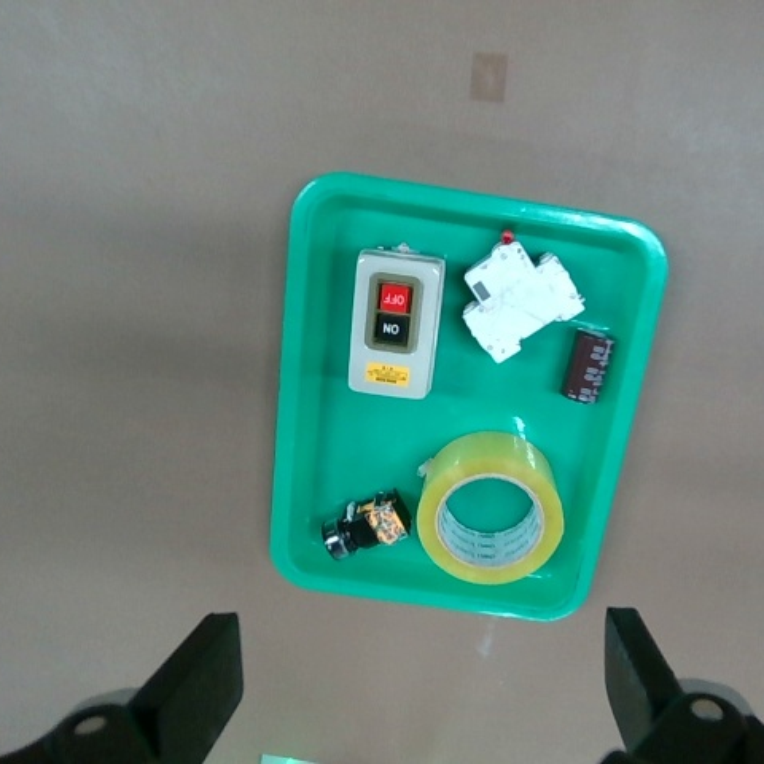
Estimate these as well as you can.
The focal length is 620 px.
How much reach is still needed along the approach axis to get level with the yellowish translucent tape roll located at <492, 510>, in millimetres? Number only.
351

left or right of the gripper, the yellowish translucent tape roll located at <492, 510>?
right

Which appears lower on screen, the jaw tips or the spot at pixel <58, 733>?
the spot at pixel <58, 733>

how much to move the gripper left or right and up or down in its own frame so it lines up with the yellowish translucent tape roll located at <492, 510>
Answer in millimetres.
right 33; down 71

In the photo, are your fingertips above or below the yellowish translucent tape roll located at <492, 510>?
below

